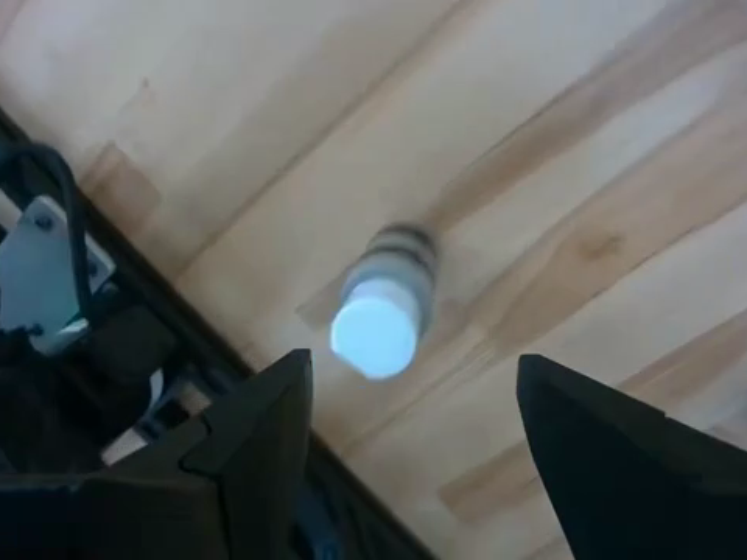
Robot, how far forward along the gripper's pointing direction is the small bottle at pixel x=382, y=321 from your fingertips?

~0.043 metres

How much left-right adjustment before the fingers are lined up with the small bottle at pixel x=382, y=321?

Left by 0.007 metres

